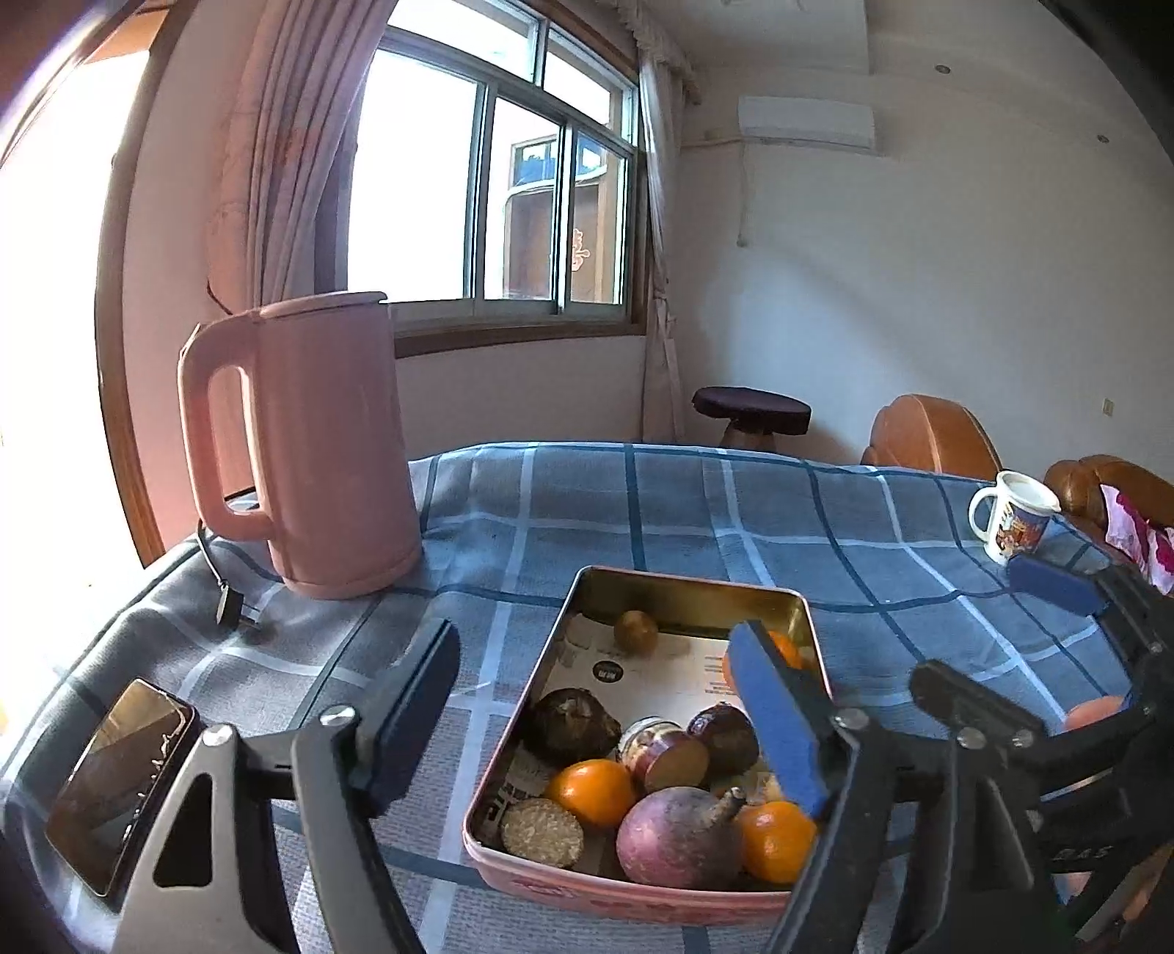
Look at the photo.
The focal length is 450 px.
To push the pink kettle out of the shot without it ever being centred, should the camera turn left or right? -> right
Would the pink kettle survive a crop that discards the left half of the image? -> no
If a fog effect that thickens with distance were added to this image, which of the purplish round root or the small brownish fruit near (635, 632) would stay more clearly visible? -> the purplish round root
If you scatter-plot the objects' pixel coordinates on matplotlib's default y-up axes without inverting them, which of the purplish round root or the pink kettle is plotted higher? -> the purplish round root
